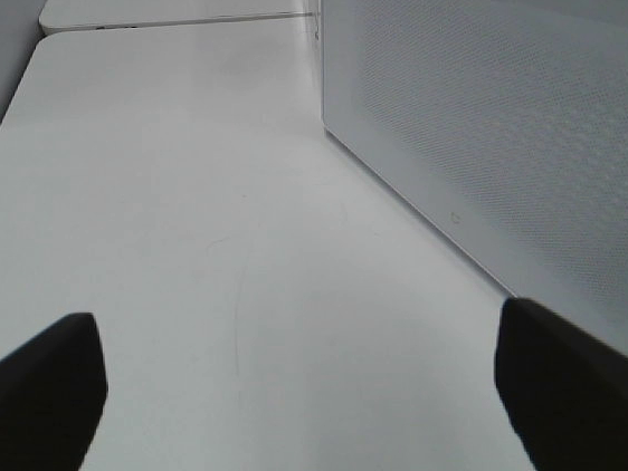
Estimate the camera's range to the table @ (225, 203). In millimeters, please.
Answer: 496 mm
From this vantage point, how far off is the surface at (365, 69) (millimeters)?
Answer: 445 mm
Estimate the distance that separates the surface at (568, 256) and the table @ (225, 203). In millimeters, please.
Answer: 283 mm
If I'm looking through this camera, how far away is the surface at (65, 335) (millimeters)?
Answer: 104 mm
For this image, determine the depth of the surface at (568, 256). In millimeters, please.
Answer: 350 mm
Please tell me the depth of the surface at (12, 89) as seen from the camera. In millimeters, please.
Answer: 639 mm
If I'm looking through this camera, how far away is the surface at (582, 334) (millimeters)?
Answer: 101 mm
